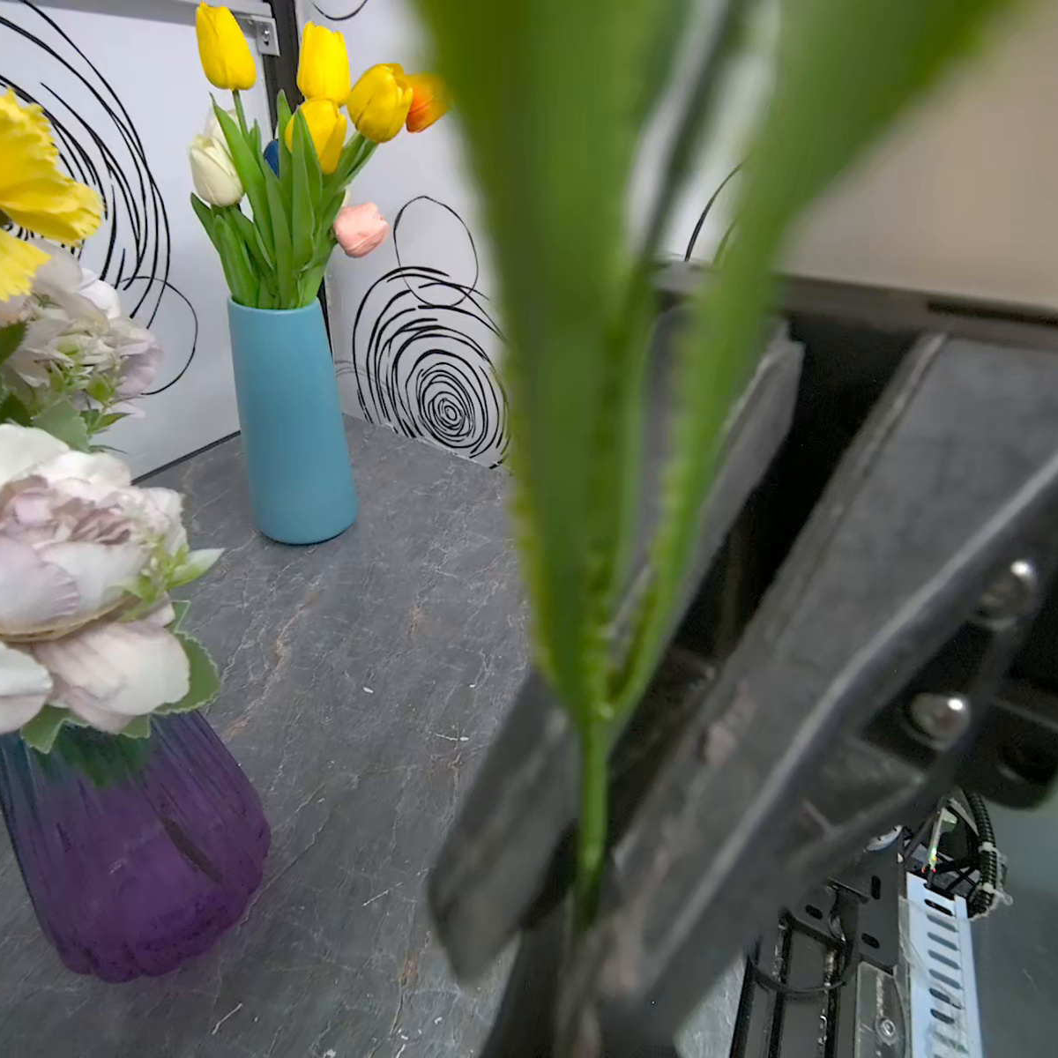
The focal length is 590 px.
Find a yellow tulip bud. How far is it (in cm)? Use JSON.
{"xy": [378, 104], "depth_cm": 36.7}
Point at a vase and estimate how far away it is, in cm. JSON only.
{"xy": [137, 828], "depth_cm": 27.3}
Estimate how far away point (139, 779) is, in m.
0.267
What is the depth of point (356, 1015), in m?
0.319
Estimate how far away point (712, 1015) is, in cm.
33.8
